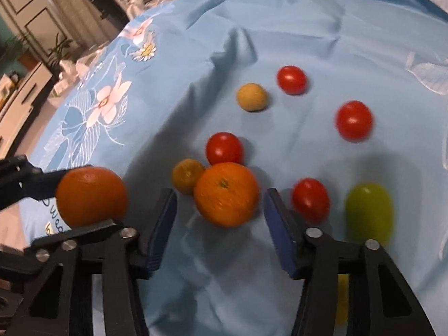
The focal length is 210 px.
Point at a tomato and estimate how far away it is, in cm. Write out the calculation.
Position in the image: (224, 149)
Opposite edges: (205, 149), (243, 147)
Size in the image = √((243 − 205)² + (149 − 147)²) = 38 px
True size ≈ 2.8 cm
Distance = focal length × true size ÷ size in the image = 210 × 2.8 ÷ 38 = 15.5 cm
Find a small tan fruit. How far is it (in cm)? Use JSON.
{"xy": [186, 176], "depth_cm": 14.2}
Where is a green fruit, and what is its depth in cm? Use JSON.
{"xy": [369, 211], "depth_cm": 8.8}
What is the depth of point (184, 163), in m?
0.147
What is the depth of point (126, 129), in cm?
21.7
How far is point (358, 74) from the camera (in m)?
0.164
